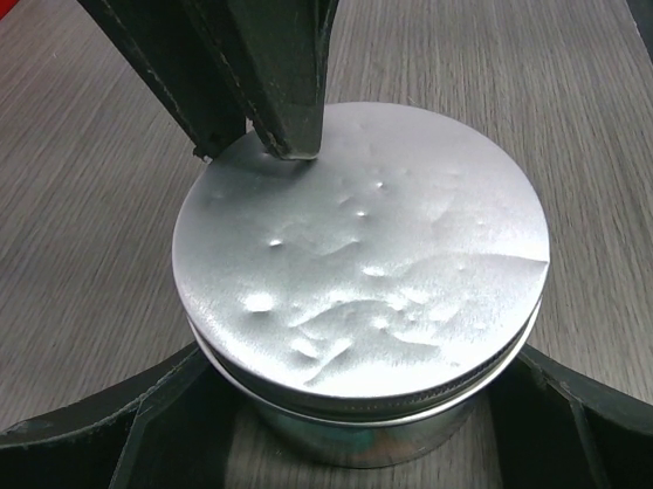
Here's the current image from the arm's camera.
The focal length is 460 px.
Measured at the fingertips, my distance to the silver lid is 6.1 centimetres.
